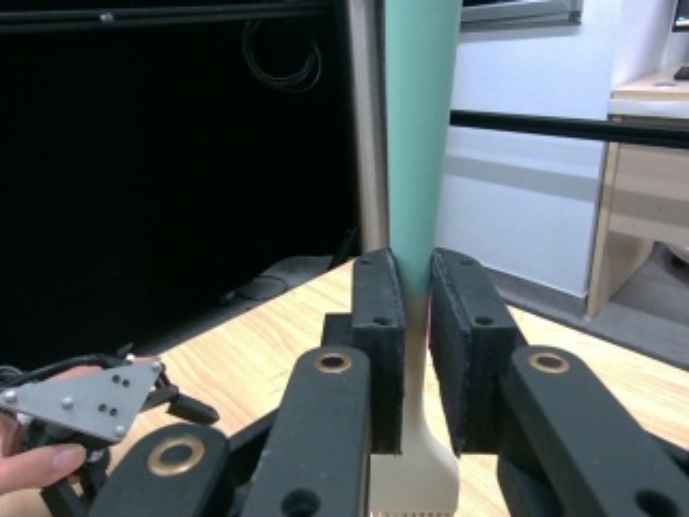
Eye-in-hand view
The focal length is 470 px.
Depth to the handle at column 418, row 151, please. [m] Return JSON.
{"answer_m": 0.09}
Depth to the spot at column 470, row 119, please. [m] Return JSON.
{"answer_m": 1.25}
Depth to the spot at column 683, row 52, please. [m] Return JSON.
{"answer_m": 1.57}
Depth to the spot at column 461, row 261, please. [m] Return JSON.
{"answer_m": 0.10}
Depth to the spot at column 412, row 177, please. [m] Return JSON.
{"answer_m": 0.09}
